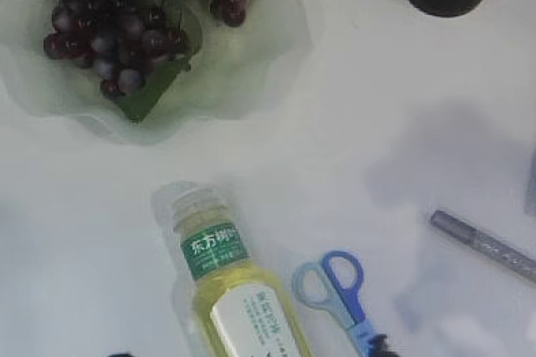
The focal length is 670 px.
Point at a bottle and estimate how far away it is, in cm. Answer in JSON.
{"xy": [242, 307], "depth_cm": 42.2}
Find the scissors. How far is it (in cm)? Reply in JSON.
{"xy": [341, 300], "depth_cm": 48.7}
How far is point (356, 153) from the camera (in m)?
0.525
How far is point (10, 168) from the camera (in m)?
0.495
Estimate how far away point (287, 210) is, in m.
0.507
